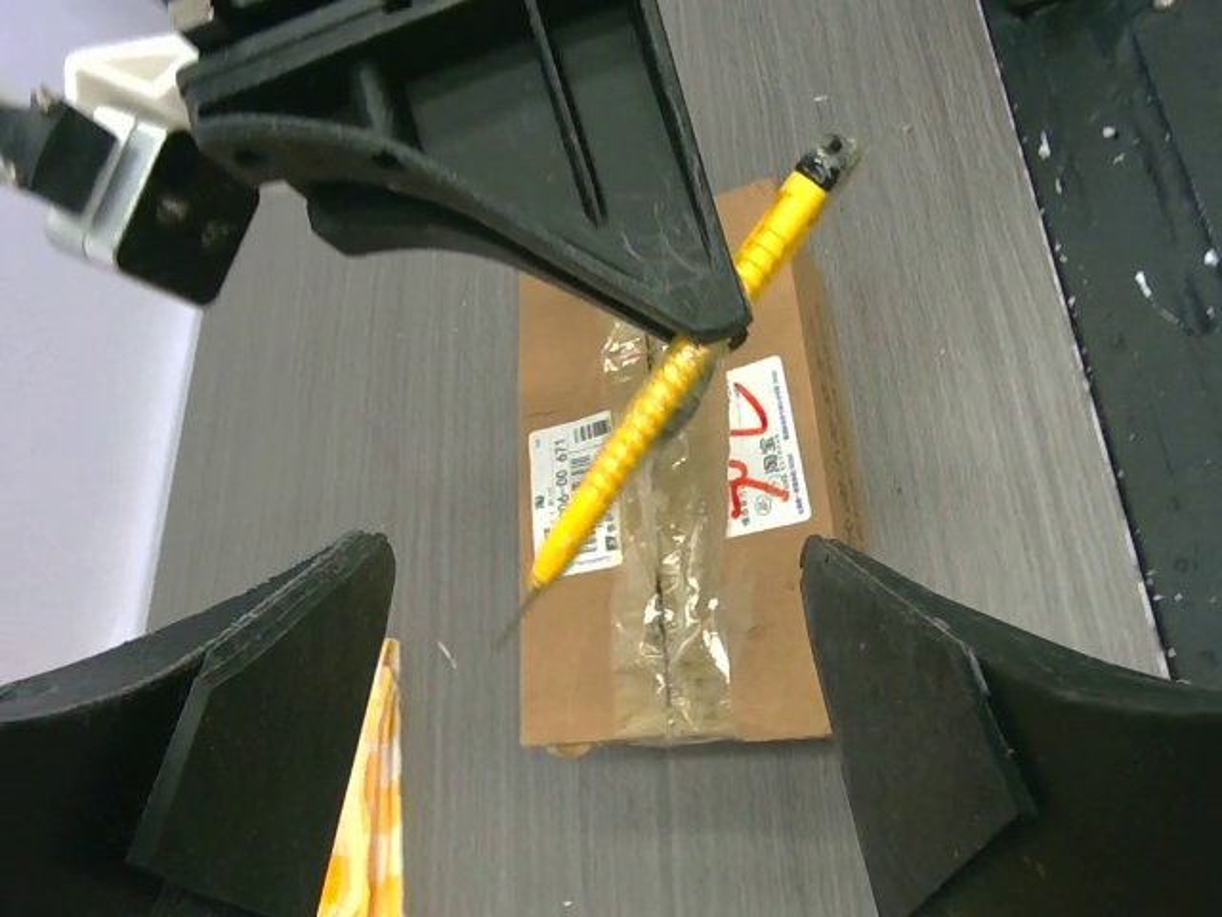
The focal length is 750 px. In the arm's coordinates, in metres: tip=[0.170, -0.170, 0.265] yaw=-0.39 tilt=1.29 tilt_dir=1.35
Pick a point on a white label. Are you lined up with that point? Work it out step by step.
White label: at (770, 497)
Going straight down, the gripper lands at: (865, 664)
Error right in the picture: about -0.011 m
Error up in the picture: about 0.059 m
Picture right, in the arm's axes = (cos(yaw), sin(yaw)) = (cos(-0.39), sin(-0.39)) = (0.925, -0.380)
Picture up, in the arm's axes = (-sin(yaw), cos(yaw)) = (0.380, 0.925)
Move = error right * picture right + error up * picture up = -0.011 * (0.925, -0.380) + 0.059 * (0.380, 0.925) = (0.012, 0.059) m
Goal = tip + move = (0.170, -0.170) + (0.012, 0.059) = (0.182, -0.111) m
Length of the move = sqrt(0.012^2 + 0.059^2) = 0.060 m
Lined up (within 0.02 m)? 0.060 >= 0.02, so no
